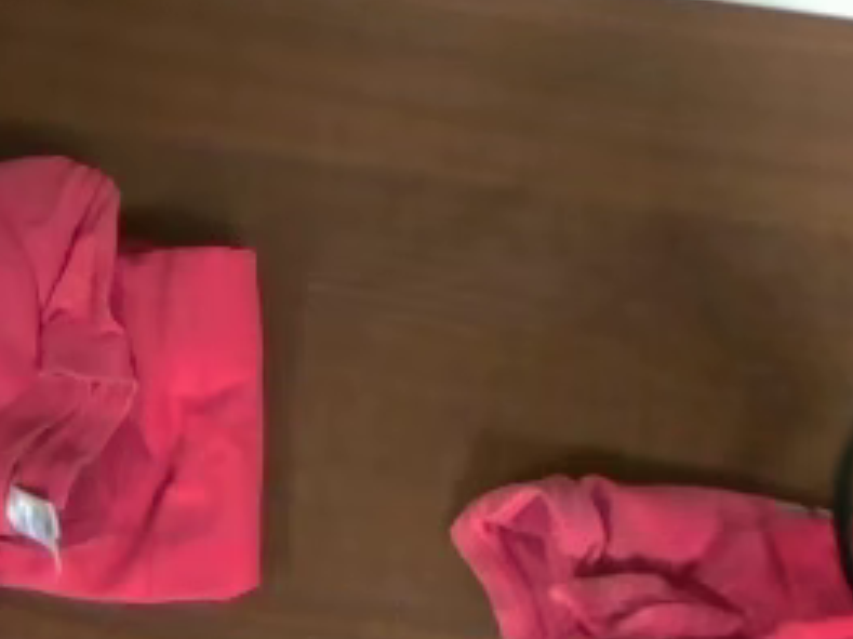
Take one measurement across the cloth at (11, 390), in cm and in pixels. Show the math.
Actual size ~ 20.7 cm
Edges: (1, 581), (24, 160)
Size in pixels = sqrt((24 - 1)**2 + (581 - 160)**2) = 422 px
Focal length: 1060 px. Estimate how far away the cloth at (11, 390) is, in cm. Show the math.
Distance = focal length * actual size / size in pixels = 1060 * 20.7 / 422 = 52.0 cm
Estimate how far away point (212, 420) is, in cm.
52.3
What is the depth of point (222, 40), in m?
0.653
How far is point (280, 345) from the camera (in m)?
0.569
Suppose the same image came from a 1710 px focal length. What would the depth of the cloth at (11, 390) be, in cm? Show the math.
Distance = focal length * actual size / size in pixels = 1710 * 20.7 / 422 = 83.9 cm
